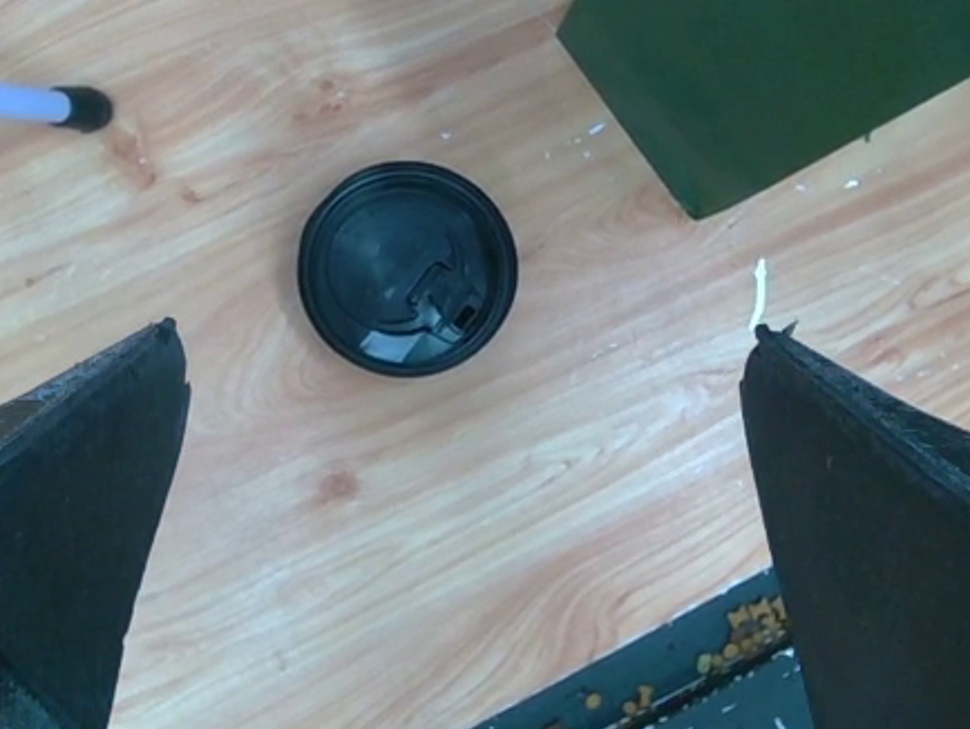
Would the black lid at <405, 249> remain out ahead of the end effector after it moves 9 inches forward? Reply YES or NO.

NO

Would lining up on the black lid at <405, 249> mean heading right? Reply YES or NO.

NO

